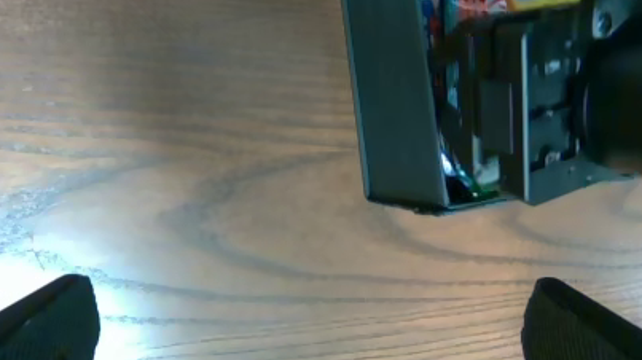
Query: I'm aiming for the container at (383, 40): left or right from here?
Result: right
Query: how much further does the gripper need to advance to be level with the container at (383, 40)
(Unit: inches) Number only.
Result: 7.7
